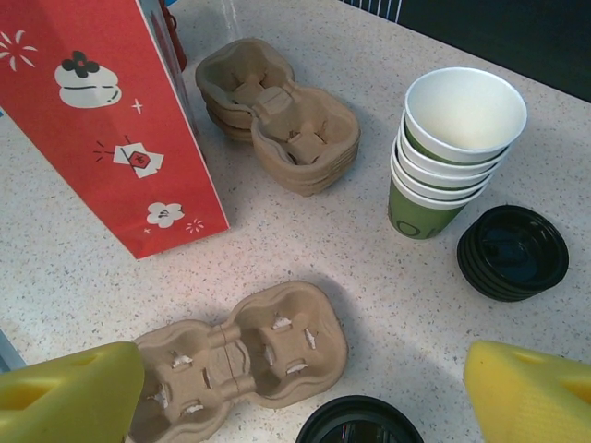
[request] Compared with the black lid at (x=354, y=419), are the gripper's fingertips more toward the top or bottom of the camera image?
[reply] Top
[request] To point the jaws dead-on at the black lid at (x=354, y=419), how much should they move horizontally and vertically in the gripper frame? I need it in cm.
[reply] 3.5 centimeters right / 13.9 centimeters down
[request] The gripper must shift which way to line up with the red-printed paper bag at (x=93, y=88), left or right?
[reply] Left
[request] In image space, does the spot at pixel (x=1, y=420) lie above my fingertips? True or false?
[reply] False
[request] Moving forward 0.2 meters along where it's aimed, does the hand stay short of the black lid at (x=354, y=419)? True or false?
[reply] False
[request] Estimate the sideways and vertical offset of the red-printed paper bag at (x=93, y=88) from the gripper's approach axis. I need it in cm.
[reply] 13.7 centimeters left / 4.9 centimeters up
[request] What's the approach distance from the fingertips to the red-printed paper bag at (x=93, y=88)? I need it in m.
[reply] 0.185 meters
